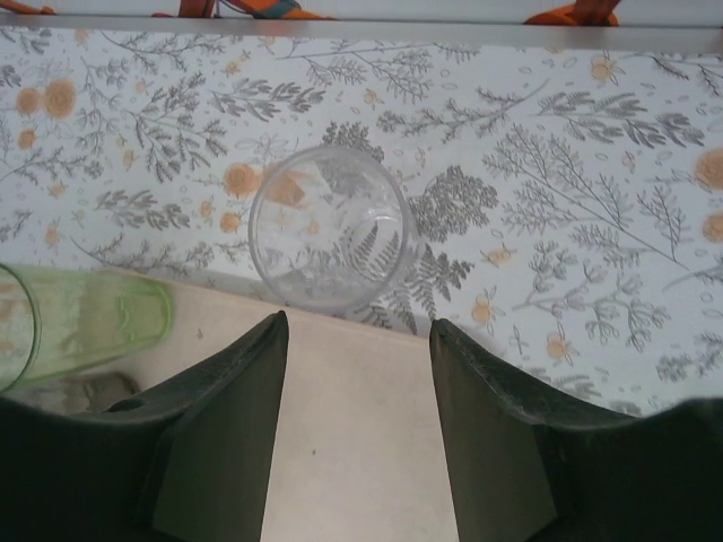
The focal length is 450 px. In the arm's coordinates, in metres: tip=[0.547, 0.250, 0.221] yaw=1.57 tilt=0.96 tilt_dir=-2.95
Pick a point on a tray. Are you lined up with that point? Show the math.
Tray: at (362, 452)
Where the gripper would land if lowered straight down: (430, 311)
Gap right in the image ≈ -0.054 m
Gap up in the image ≈ -0.112 m
Image right, in the arm's axes = (cos(yaw), sin(yaw)) = (cos(1.57), sin(1.57)) = (0.001, 1.000)
Image up, in the arm's axes = (-sin(yaw), cos(yaw)) = (-1.000, 0.001)
Move = gap right · image right + gap up · image up = -0.054 · (0.001, 1.000) + (-0.112) · (-1.000, 0.001) = (0.112, -0.054) m
New position = tip + move = (0.547, 0.250) + (0.112, -0.054) = (0.659, 0.196) m
Length of the move = √(0.112² + (-0.054)²) = 0.124 m
Lined up (within 0.02 m)? 0.124 ≥ 0.02, so no
